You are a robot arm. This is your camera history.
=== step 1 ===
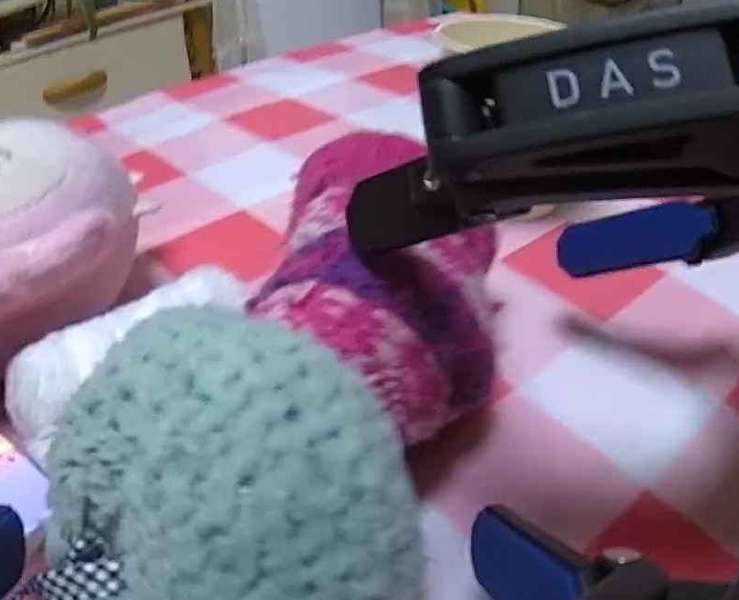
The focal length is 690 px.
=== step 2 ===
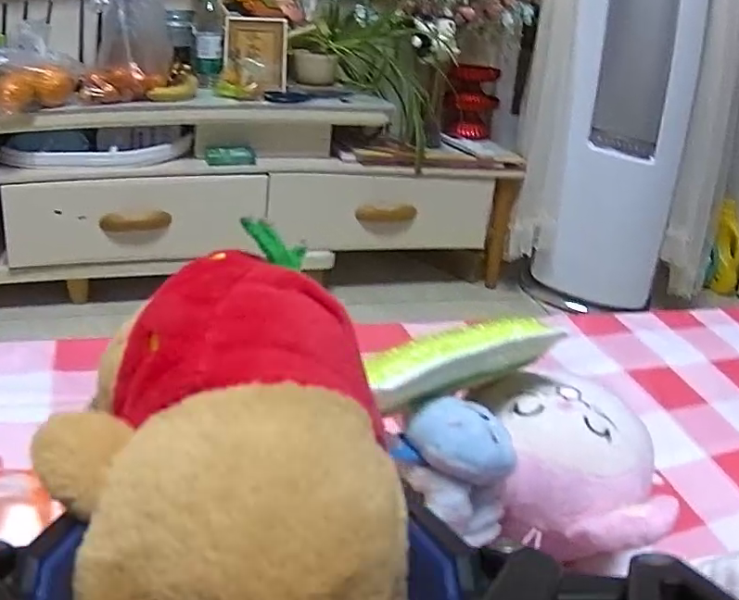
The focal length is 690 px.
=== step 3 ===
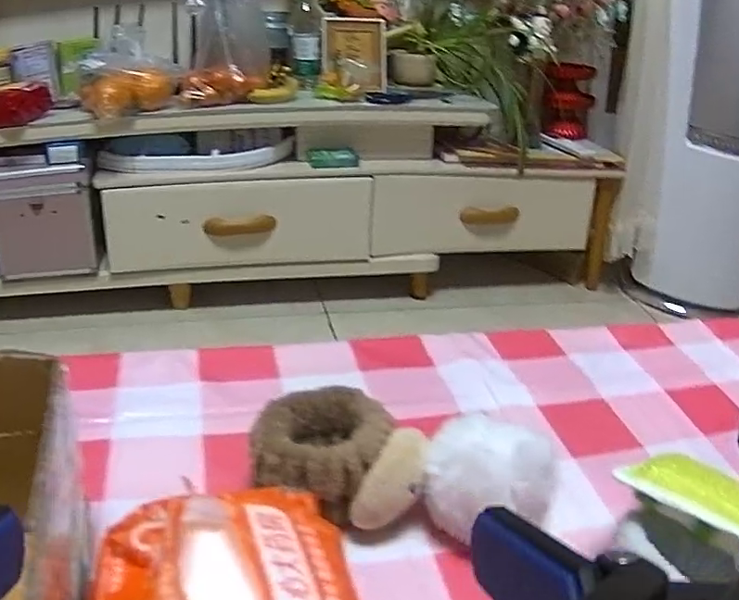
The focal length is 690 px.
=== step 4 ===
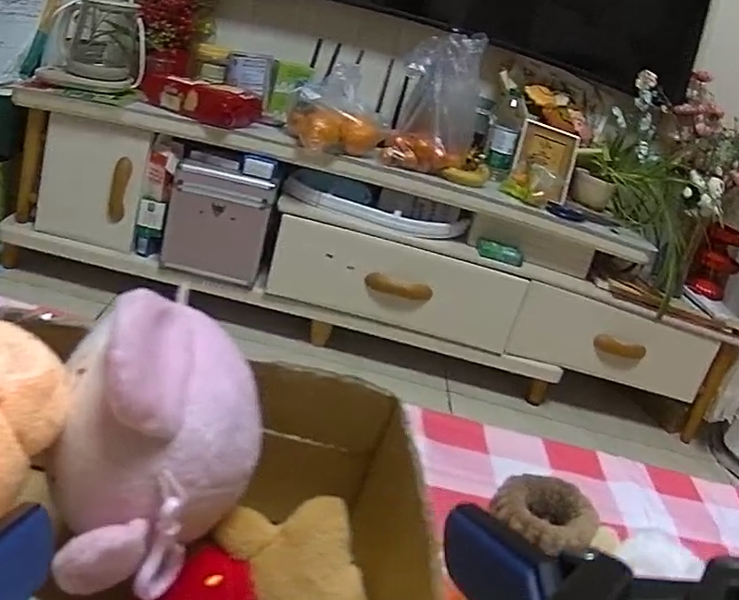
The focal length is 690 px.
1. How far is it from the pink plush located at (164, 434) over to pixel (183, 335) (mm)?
~39 millimetres
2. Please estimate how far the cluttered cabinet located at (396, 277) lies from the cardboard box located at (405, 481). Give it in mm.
~1121 millimetres
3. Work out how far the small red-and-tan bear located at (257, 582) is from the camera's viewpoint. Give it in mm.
~248 millimetres
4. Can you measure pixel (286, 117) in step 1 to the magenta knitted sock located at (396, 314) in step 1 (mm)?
~289 millimetres
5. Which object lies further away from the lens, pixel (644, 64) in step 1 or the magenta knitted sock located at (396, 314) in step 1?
the magenta knitted sock located at (396, 314) in step 1
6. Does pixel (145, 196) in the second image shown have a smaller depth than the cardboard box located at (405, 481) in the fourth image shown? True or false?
false
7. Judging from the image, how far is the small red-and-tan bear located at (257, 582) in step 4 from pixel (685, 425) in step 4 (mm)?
~1575 millimetres
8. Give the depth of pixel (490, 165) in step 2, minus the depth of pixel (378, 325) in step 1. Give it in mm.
1351 millimetres
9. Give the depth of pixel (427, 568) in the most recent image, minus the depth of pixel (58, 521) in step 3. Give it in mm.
35 millimetres
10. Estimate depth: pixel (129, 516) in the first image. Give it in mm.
~112 millimetres
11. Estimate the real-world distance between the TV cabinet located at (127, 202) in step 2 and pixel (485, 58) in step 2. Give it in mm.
~941 millimetres
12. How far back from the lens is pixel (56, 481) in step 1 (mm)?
~124 millimetres
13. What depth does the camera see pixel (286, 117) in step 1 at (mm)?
~424 millimetres
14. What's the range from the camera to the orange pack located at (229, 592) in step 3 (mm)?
~193 millimetres
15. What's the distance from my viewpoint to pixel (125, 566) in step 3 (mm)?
~216 millimetres
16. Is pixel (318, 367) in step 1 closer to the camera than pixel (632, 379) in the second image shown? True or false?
true
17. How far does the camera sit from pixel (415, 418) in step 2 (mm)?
~267 millimetres
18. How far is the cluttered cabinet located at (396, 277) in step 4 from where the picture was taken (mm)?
~1397 millimetres
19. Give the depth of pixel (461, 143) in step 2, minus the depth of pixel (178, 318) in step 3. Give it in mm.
239 millimetres
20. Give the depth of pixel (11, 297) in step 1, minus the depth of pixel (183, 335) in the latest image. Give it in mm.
-68 millimetres
